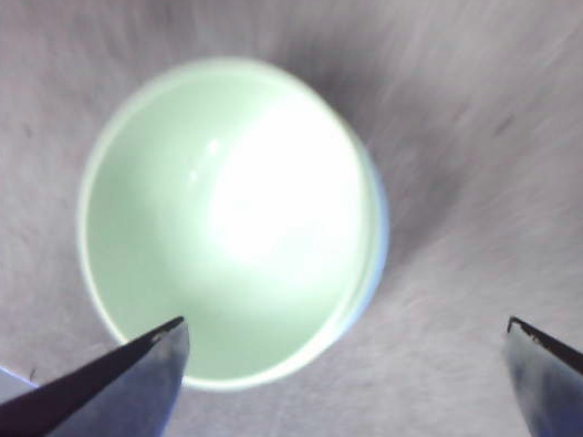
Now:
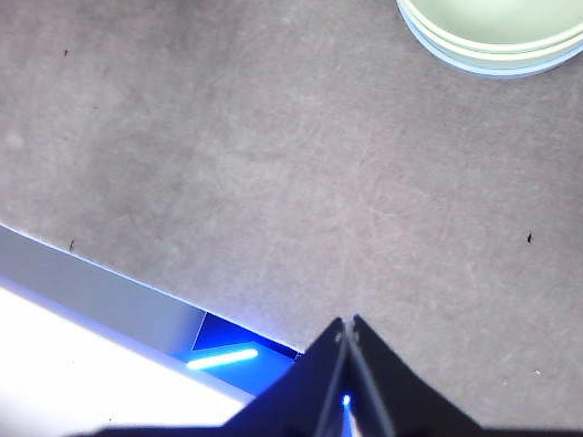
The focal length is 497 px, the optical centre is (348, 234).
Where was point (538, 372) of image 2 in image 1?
out of view
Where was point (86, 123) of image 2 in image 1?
[53, 224]
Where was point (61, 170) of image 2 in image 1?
[20, 280]
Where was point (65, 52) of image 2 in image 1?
[29, 131]
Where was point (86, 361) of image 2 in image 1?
out of view
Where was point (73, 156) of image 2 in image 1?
[35, 264]
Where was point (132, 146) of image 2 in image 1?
hidden
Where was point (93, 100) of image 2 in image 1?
[63, 195]
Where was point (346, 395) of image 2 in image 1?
on the gripper
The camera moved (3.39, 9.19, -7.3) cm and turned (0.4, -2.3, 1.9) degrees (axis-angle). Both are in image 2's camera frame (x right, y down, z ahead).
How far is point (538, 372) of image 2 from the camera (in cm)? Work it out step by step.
In image 1: out of view, so can't triangulate
Estimated depth: about 32.4 cm
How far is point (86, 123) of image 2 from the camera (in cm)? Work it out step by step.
In image 1: (53, 224)
Lens distortion: small
Corrected for the turn = (53, 224) rotated by (-0.4, 2.3, -1.9) degrees = (79, 237)
Disparity in y = 237 - 123 = 114 px
Pixels from centre = 237 - 234 = 3 px
Depth = (focal length * move down - pixels from centre * move ahead) / disparity = (497 * 9.19 - 3 * (-7.3)) / 114 = (4567.43 - (-21.9)) / 114 = 4589.33 / 114 = 40.3 cm
